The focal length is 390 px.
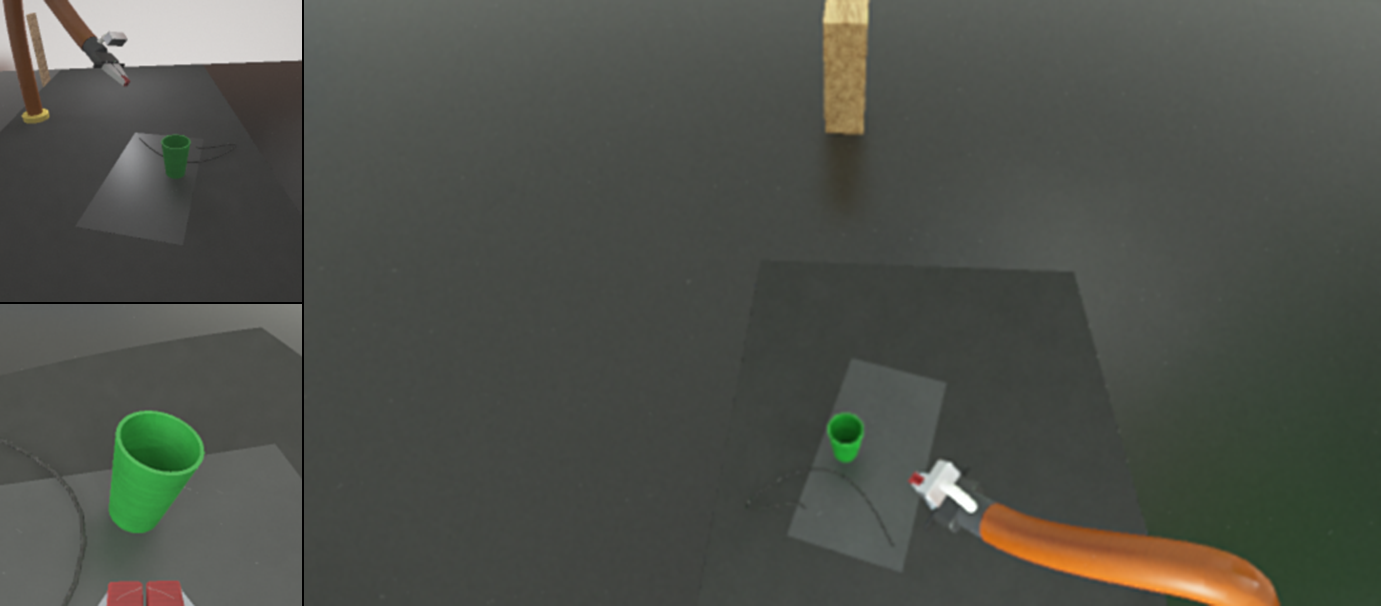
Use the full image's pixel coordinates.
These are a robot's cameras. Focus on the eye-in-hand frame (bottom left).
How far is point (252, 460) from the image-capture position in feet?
1.47

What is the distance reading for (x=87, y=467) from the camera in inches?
14.91

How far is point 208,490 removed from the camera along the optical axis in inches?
15.67

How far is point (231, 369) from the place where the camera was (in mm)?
595

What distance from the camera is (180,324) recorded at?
2748 millimetres

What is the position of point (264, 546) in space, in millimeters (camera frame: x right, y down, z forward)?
(112, 89, 364)

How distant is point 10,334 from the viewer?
212.7cm

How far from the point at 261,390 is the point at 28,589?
44.7 cm

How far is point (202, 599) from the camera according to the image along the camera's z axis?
1.010 ft

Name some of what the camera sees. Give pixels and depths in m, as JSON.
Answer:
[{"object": "cup", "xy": [156, 450], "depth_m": 0.338}]

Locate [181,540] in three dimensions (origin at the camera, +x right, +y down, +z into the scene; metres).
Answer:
(0.028, 0.077, 0.345)

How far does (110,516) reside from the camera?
1.128 ft
